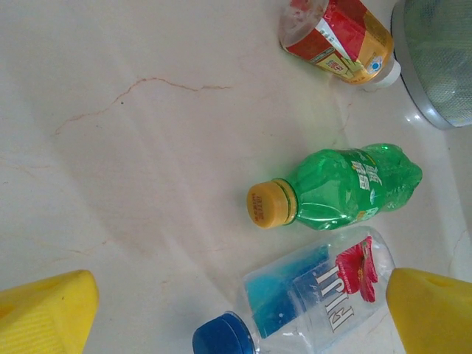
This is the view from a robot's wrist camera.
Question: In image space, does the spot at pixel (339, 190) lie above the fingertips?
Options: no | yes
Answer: yes

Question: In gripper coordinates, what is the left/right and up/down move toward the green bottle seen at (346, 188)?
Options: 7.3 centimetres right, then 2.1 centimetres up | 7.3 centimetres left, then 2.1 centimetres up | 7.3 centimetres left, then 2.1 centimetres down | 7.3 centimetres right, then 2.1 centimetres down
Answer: 7.3 centimetres right, then 2.1 centimetres down

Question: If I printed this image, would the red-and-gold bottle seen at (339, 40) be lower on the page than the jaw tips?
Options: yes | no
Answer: no

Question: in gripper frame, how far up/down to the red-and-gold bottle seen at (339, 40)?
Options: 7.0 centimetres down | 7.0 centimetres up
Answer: 7.0 centimetres up

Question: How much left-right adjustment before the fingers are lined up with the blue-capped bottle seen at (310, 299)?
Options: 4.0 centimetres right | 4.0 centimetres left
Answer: 4.0 centimetres right

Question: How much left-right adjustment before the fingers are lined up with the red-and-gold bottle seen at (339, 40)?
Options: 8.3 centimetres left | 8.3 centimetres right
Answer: 8.3 centimetres right

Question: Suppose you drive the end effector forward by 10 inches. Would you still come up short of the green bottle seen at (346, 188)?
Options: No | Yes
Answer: No

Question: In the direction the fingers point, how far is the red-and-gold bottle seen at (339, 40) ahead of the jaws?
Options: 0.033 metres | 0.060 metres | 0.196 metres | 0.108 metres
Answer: 0.196 metres

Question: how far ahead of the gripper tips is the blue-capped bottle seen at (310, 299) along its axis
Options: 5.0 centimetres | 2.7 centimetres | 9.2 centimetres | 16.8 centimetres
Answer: 5.0 centimetres

